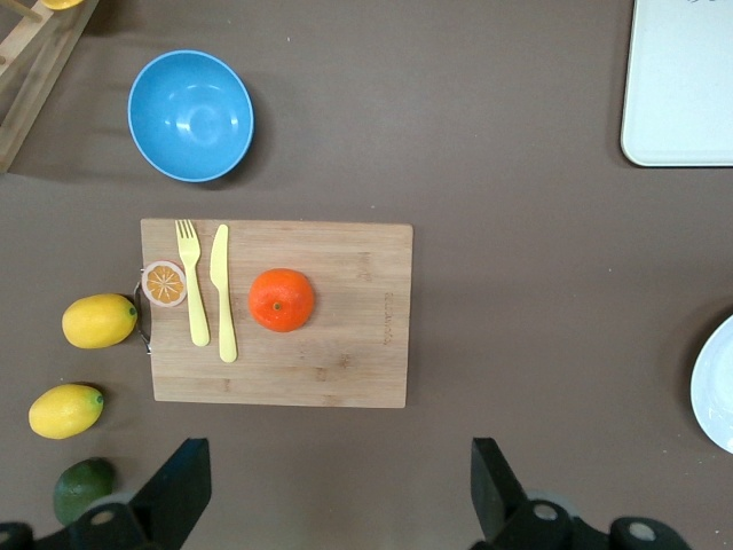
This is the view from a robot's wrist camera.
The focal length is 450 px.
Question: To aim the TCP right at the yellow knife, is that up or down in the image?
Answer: Up.

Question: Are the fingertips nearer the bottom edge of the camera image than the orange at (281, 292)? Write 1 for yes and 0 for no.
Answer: 1.

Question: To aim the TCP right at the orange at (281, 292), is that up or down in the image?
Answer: Up.

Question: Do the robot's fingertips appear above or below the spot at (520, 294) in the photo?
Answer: Below.

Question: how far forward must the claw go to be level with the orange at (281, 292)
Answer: 13.2 inches.

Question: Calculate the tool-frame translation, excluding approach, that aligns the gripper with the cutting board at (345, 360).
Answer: Left by 0.9 inches, down by 3.0 inches.

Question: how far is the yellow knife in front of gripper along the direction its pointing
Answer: 15.2 inches.

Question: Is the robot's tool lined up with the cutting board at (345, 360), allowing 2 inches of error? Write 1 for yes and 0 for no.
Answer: 0

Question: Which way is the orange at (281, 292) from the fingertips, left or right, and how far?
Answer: Left by 3.5 inches.

